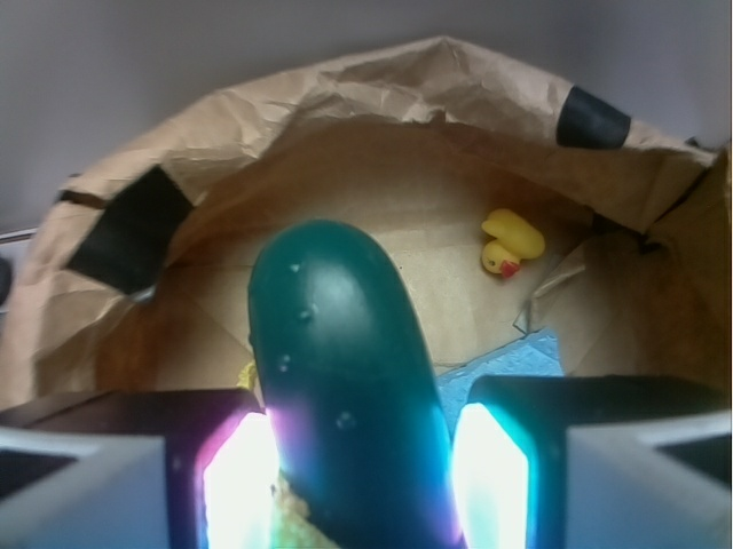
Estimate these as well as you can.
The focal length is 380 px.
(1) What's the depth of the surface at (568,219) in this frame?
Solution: 0.202 m.
